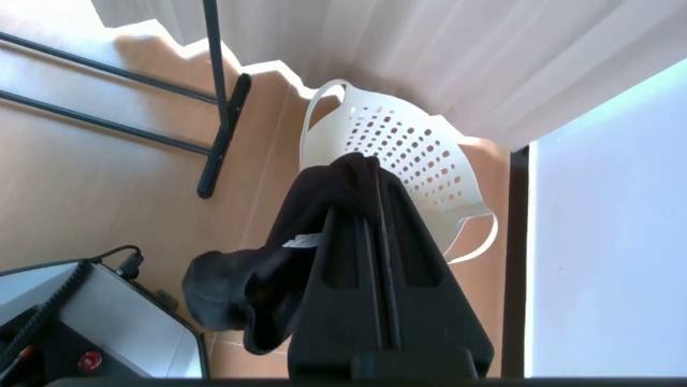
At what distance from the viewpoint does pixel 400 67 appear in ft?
3.245

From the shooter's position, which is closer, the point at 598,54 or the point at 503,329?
the point at 598,54

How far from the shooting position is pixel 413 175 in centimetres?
101.0

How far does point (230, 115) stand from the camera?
3.408 feet

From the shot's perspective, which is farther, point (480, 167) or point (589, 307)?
point (480, 167)

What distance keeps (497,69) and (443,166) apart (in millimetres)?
303

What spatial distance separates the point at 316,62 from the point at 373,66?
0.557 ft

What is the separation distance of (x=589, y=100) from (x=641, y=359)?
2.150 feet

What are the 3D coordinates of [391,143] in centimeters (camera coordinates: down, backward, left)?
(-14.8, -98.9, -14.3)

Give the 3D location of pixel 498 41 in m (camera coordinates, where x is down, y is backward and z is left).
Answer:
(-0.375, -0.837, -0.384)

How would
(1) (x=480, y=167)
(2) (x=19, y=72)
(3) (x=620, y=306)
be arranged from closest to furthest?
1. (3) (x=620, y=306)
2. (2) (x=19, y=72)
3. (1) (x=480, y=167)

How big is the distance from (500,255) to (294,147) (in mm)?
783

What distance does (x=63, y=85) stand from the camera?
0.966 metres

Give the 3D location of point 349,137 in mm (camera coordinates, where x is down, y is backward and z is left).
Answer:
(-161, -962, -23)

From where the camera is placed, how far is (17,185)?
2.831 ft

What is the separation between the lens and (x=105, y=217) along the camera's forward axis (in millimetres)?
894

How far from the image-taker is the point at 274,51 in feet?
3.582

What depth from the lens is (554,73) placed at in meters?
0.897

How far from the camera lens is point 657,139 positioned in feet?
2.632

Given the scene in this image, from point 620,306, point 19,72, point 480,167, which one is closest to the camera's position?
point 620,306

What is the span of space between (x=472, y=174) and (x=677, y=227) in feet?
1.390

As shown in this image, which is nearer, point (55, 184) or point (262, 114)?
point (55, 184)

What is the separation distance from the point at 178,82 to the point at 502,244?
1188 millimetres
